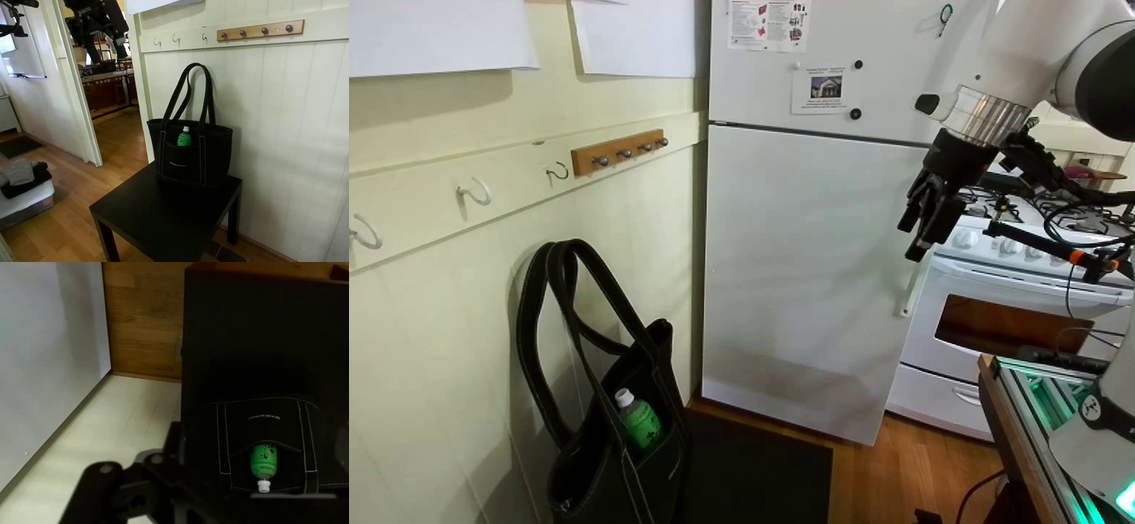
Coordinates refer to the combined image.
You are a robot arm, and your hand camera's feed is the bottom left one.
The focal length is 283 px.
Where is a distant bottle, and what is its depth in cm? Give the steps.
Position in the image: (263, 462)
Opposite edges: (251, 468), (276, 468)
Span in pixels = 276 - 251 = 25 px
True span ~ 5.9 cm
Depth = focal length * true span / span in pixels = 283 * 5.9 / 25 = 66.8 cm
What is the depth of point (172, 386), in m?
1.408
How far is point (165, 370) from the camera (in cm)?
140.7
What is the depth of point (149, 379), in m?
1.446
